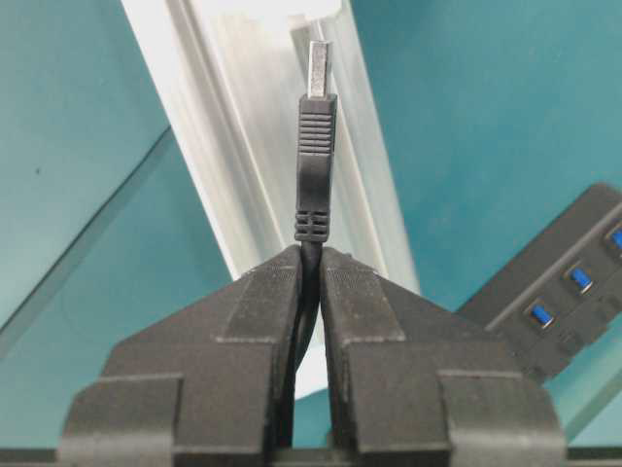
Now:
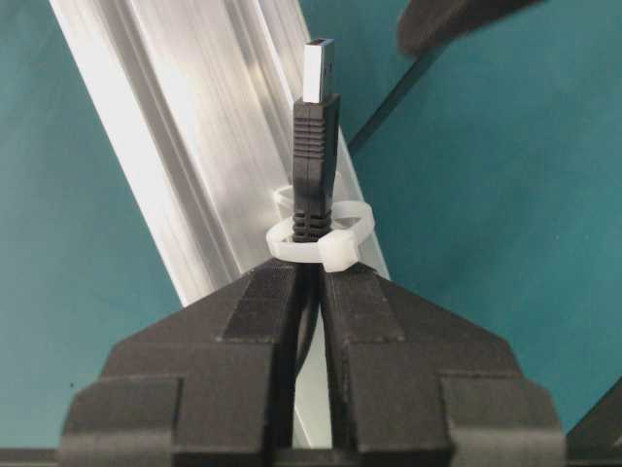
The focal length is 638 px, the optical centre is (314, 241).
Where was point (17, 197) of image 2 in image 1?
out of view
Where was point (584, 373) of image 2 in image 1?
[544, 192]
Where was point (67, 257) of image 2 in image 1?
[32, 31]
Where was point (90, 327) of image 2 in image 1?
[58, 111]
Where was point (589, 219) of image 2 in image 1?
[568, 33]
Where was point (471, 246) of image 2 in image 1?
[449, 54]
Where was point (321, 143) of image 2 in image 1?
moved
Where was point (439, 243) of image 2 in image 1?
[417, 49]
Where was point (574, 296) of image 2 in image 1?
[544, 114]
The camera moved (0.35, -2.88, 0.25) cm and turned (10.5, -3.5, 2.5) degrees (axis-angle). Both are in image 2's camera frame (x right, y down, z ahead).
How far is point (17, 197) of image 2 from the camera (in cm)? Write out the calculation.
Match in image 1: out of view, so can't triangulate
Depth ≈ 19.6 cm
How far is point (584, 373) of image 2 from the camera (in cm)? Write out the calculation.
Match in image 1: (544, 192)
Lens distortion: small
Without the rotation = (544, 192) rotated by (-10.5, 3.5, -2.5) degrees = (590, 298)
Parallax in y = 298 − 373 = -75 px
Pixels from centre = 298 − 241 = 57 px
Depth = (focal length × move down − pixels from centre × move ahead) / parallax = (638 × (-2.88) − 57 × 0.25) / (-75) = (-1837.44 − 14.25) / (-75) = -1851.69 / (-75) = 24.7 cm
